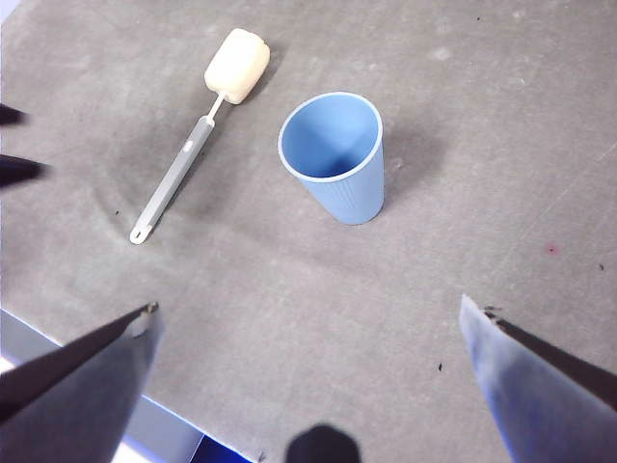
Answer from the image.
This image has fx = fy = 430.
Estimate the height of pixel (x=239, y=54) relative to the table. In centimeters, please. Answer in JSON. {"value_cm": 4.7}
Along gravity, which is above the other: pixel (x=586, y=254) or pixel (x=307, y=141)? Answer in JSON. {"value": "pixel (x=307, y=141)"}
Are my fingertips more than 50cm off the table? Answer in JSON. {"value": false}
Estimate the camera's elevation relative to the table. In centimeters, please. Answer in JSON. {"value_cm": 37.9}
